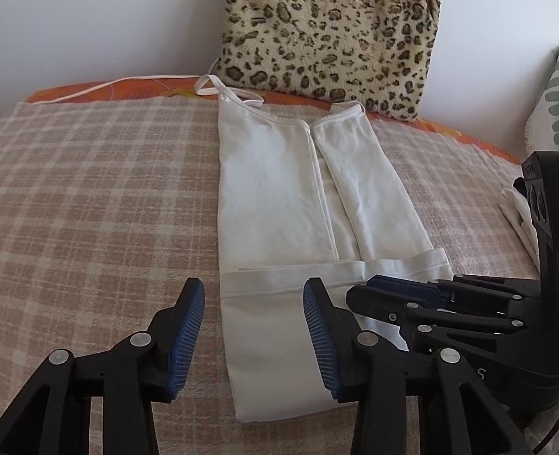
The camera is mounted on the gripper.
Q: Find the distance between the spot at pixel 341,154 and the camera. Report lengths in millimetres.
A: It's 303 mm away.
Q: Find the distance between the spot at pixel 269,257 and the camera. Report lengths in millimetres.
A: It's 204 mm away.
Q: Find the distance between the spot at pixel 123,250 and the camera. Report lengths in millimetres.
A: It's 187 mm away.
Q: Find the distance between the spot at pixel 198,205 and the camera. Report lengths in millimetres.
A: It's 232 mm away.
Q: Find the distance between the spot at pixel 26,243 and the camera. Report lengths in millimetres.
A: It's 164 mm away.
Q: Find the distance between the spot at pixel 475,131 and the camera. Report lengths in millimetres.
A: It's 615 mm away.
